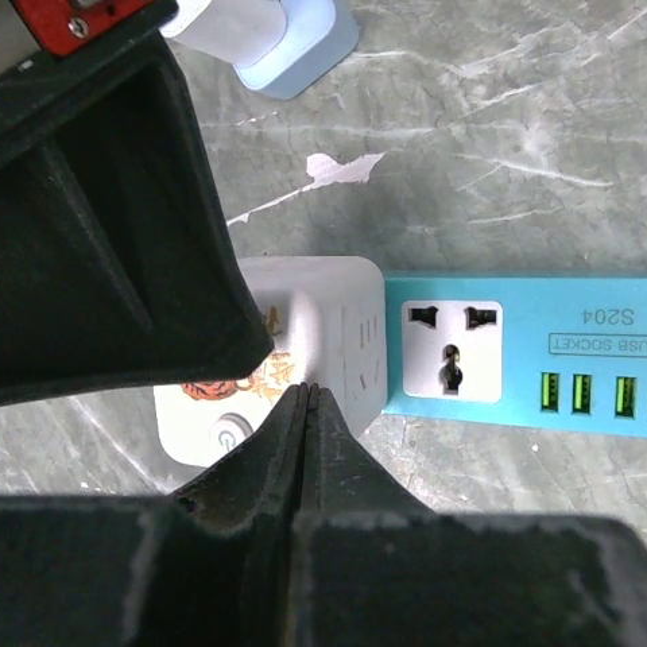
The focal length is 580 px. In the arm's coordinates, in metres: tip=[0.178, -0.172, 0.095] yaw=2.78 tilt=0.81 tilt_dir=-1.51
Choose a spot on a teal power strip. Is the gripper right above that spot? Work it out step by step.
Teal power strip: pixel (592, 357)
Spot straight below the gripper: (360, 367)
Gap right in the picture ≈ 0.065 m
Gap up in the picture ≈ 0.004 m
Picture right, in the arm's axes = (cos(yaw), sin(yaw)) = (cos(2.78), sin(2.78)) = (-0.935, 0.354)
Picture up, in the arm's axes = (-sin(yaw), cos(yaw)) = (-0.354, -0.935)
Move = gap right × picture right + gap up × picture up = 0.065 × (-0.935, 0.354) + 0.004 × (-0.354, -0.935) = (-0.062, 0.019) m
Target = tip + move = (0.178, -0.172) + (-0.062, 0.019) = (0.116, -0.153) m
Distance to move = √((-0.062)² + 0.019²) = 0.065 m
Lined up (within 0.02 m)? 0.065 ≥ 0.02, so no
